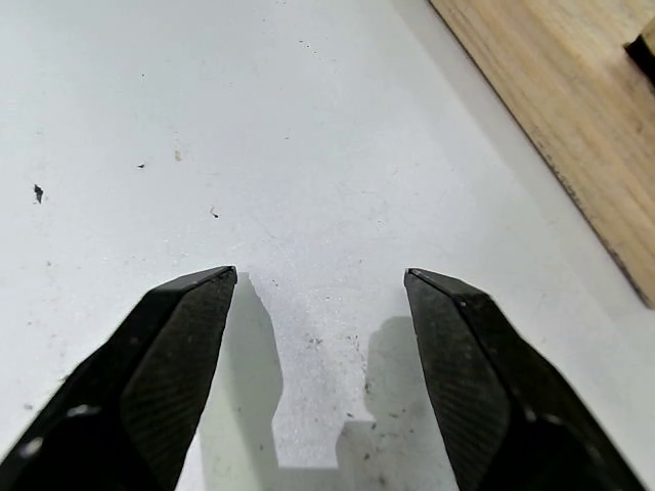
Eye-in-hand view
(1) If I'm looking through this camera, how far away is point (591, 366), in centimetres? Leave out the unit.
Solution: 10.7
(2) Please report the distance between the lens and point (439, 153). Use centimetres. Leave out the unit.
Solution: 13.4
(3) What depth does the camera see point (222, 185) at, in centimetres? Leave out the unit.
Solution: 12.3
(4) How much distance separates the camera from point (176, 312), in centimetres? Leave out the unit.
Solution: 6.7
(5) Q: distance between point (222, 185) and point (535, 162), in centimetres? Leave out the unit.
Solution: 13.4
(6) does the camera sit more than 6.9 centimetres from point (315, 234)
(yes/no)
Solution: yes
